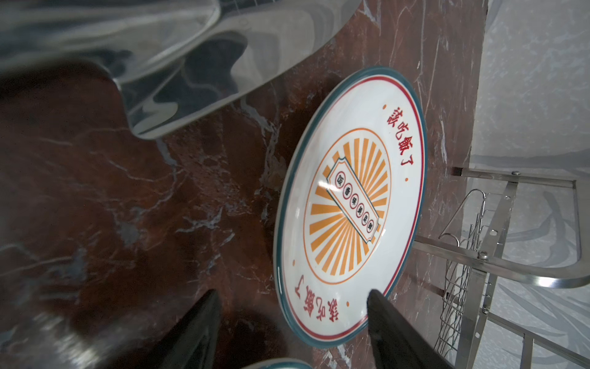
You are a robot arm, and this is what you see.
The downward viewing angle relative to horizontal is 48°.
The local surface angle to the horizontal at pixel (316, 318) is 34°.
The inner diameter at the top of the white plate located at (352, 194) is 19 cm.
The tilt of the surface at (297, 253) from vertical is 66°.
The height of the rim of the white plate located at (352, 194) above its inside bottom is 2 cm.
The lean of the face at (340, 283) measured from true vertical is 81°.
